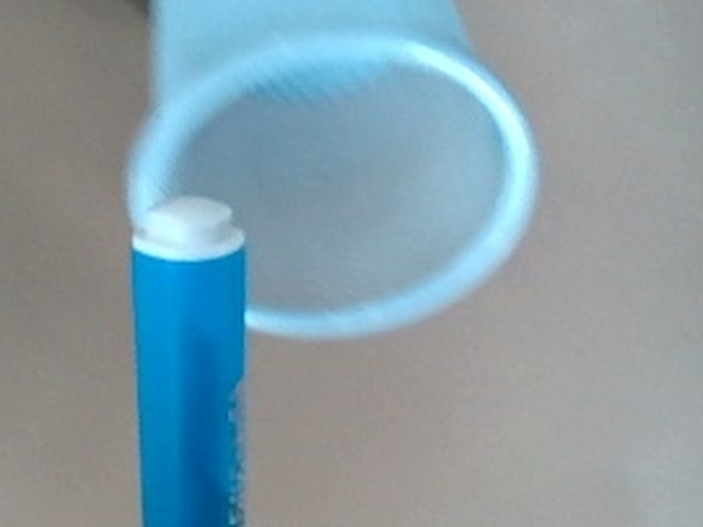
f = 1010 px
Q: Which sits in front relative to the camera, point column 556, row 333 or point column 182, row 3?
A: Point column 182, row 3 is closer to the camera.
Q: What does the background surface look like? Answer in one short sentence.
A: It is a plain, blurry, greyish-brown surface.
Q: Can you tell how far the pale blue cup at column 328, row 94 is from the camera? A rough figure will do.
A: It's roughly 31 cm from the lens.
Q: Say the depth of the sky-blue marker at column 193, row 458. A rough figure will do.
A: 13 cm.
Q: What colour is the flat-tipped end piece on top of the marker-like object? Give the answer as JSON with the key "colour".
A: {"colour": "white"}
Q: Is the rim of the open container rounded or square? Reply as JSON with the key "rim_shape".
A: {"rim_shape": "rounded"}
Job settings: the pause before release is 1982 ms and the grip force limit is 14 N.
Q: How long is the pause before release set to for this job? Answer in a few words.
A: 1982 ms
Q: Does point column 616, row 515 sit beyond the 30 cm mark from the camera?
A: yes
